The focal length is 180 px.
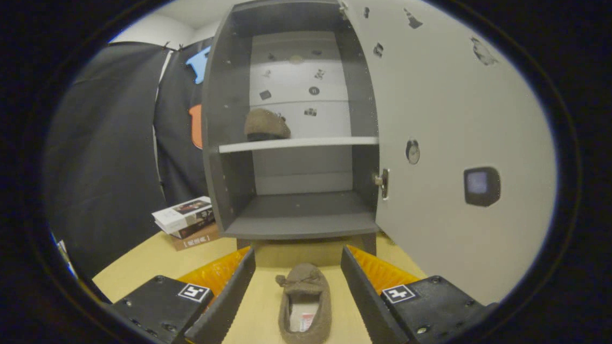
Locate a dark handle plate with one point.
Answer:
(481,186)

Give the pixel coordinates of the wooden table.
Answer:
[151, 255]

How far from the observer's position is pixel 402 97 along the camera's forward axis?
98 millimetres

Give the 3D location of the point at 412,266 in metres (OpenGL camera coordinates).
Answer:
(0.114, -0.109, -0.133)

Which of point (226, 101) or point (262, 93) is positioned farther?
point (262, 93)

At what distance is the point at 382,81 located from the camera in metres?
0.119

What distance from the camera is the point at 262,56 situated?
24.2 centimetres

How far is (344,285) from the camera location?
12.4 cm

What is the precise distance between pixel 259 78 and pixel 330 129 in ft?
0.503

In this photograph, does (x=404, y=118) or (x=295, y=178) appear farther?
(x=295, y=178)

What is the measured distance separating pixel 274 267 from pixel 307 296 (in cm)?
6.3

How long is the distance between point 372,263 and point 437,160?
0.082m

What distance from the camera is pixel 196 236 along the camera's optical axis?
192mm

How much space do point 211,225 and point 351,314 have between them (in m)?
0.228

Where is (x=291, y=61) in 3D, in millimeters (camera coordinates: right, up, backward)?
(-20, 220, -246)

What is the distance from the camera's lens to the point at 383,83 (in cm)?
11.8

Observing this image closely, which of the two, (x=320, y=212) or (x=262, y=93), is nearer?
(x=320, y=212)

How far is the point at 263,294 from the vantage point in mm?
116

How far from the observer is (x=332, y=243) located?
203 mm

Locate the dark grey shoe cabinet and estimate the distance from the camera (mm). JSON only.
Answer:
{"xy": [232, 163], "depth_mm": 185}
